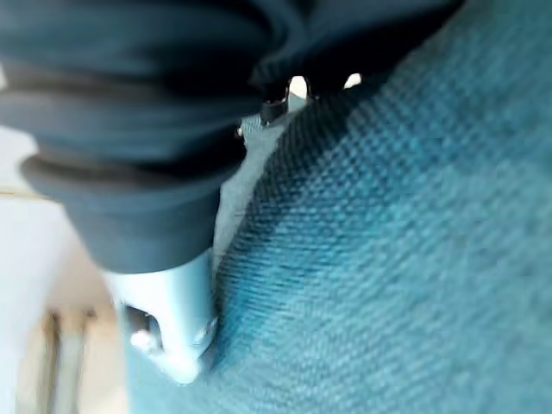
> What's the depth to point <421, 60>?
7.5 centimeters, roughly.
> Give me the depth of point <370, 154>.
Looks like 9.0 centimeters.
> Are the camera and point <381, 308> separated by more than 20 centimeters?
No.
